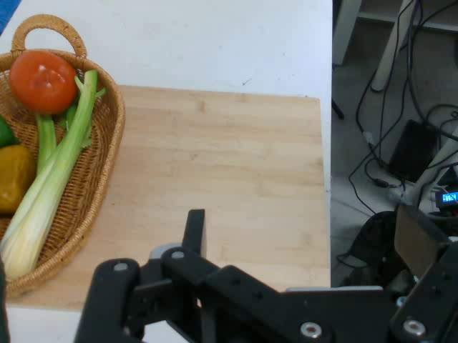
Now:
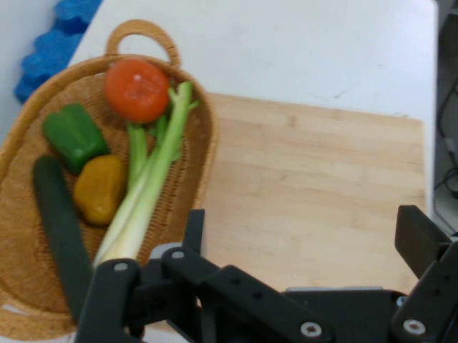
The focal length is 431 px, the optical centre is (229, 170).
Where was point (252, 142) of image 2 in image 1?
[164, 127]
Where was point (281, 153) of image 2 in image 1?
[191, 135]
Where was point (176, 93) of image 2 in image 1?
[82, 82]
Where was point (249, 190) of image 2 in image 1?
[161, 171]
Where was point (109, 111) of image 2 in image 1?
[19, 107]
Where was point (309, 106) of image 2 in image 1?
[217, 92]
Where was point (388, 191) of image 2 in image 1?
[290, 162]
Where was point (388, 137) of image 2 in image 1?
[289, 115]
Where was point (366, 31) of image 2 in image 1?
[269, 25]
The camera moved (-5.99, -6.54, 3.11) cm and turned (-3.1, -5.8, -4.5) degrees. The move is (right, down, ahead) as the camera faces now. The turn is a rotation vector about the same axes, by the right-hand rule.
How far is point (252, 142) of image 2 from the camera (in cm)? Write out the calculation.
Same point in image 1: (164, 127)
Lens distortion: small
With the camera's turn undone = (164, 127) rotated by (3.1, 5.8, 4.5) degrees = (212, 101)
Parallax in y = 101 - 142 = -41 px
Pixels from centre = 101 - 170 = -69 px
Depth = (focal length · move down - pixels from centre · move ahead) / parallax = (431 · (-6.54) - (-69) · 3.11) / (-41) = (-2818.74 - (-214.59)) / (-41) = -2604.15 / (-41) = 63.5 cm
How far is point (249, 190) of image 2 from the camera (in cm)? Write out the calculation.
Same point in image 1: (161, 171)
Lens distortion: small
With the camera's turn undone = (161, 171) rotated by (3.1, 5.8, 4.5) degrees = (206, 144)
Parallax in y = 144 - 190 = -46 px
Pixels from centre = 144 - 170 = -26 px
Depth = (focal length · move down - pixels from centre · move ahead) / parallax = (431 · (-6.54) - (-26) · 3.11) / (-46) = (-2818.74 - (-80.86)) / (-46) = -2737.88 / (-46) = 59.5 cm
